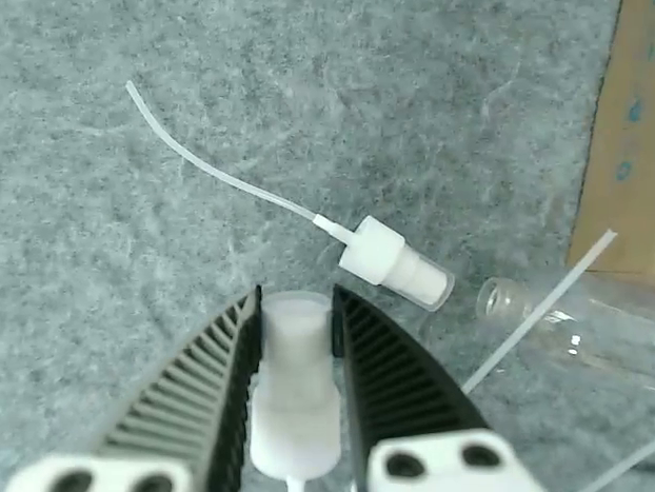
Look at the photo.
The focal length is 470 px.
Question: Does the spot at column 140, row 476 lie beyond 20 centimetres of the camera?
Answer: no

Question: what depth is the spot at column 326, row 286 at
Tell me briefly.
Answer: Depth: 18.8 centimetres.

Question: Between the spot at column 3, row 389 and the spot at column 309, row 290, how far is it? Tell me briefly.
Answer: Roughly 12.4 centimetres.

Question: Is it the spot at column 465, row 452 or the spot at column 309, row 290 that's farther from the camera? Tell me briefly.
Answer: It's the spot at column 309, row 290.

Question: quick check: the spot at column 3, row 389 or the spot at column 382, row 362 closer to cam? Tell me briefly.
Answer: Should be the spot at column 382, row 362.

